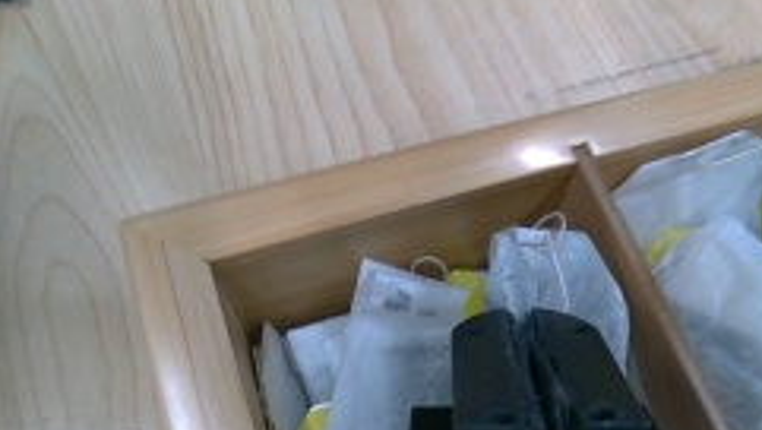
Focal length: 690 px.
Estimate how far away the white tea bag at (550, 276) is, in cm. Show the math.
Real size ≈ 2.3 cm
Edges: (490, 249), (628, 312)
Size in pixels = sqrt((628 - 490)^2 + (312 - 249)^2) = 152 px
Distance = focal length * real size / size in pixels = 690 * 2.3 / 152 = 10.4 cm
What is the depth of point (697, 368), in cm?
11.4
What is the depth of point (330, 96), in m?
0.215
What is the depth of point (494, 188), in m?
0.122
